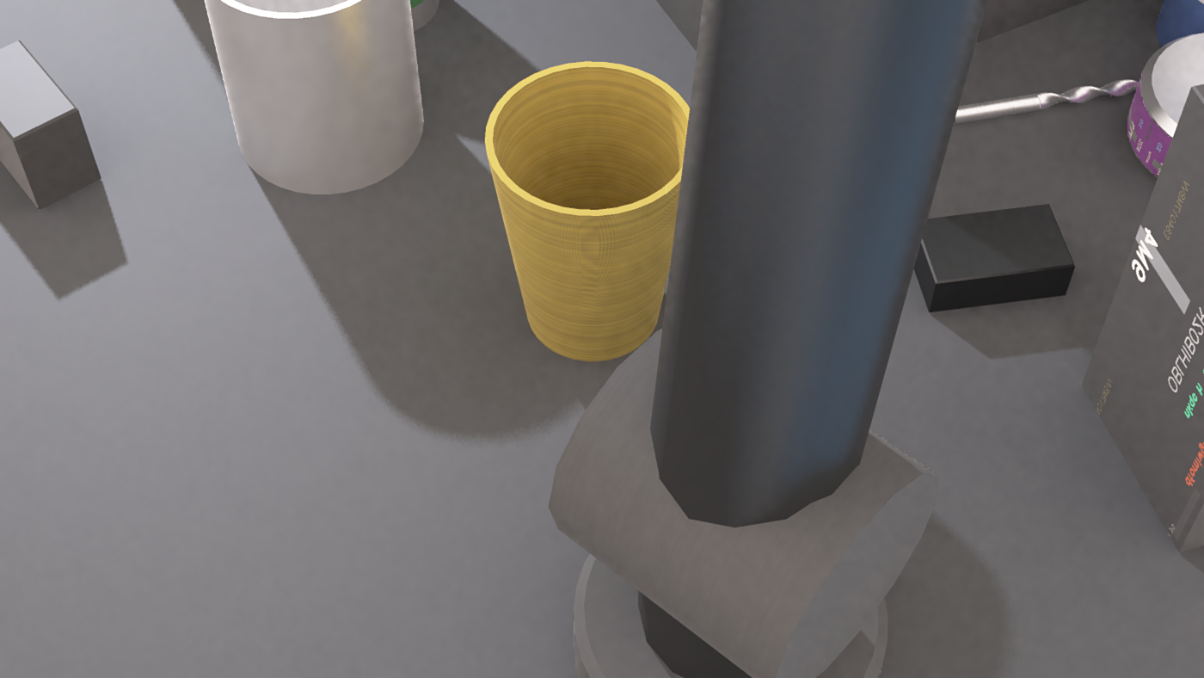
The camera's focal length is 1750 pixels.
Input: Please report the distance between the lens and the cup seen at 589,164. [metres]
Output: 0.738 m
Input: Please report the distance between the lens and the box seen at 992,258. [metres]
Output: 0.753 m
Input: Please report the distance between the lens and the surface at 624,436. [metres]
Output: 0.551 m
